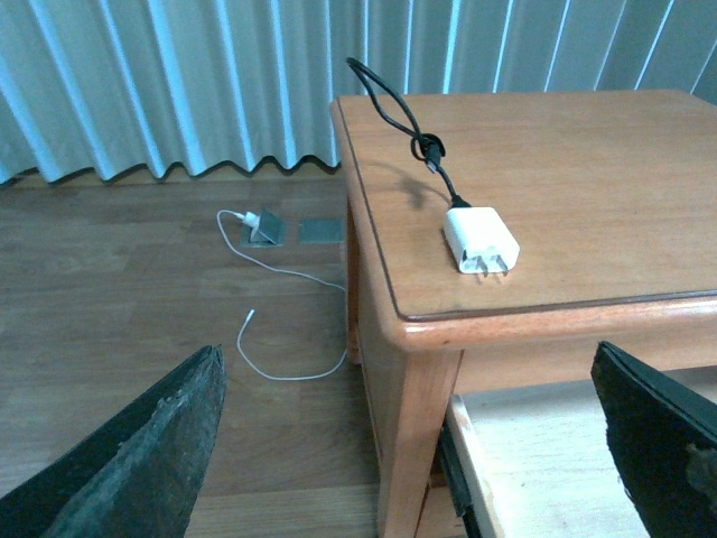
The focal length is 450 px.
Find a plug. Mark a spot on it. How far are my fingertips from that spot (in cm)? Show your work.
Where the fingertips would meet: pixel (397, 369), depth ≈ 10.2 cm
Plug: pixel (484, 247), depth ≈ 29.1 cm
Forward = object depth − fingertip depth = 29.1 − 10.2 = 18.9 cm
Right of the fingertips ≈ 7.3 cm
Down from the fingertips ≈ -4.0 cm
Total distance = √(forward² + right² + down²) = √(18.9² + 7.3² + (-4.0)²) = 20.7 cm
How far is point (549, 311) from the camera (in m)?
0.280
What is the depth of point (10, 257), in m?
1.142
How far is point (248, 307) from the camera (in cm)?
101.9
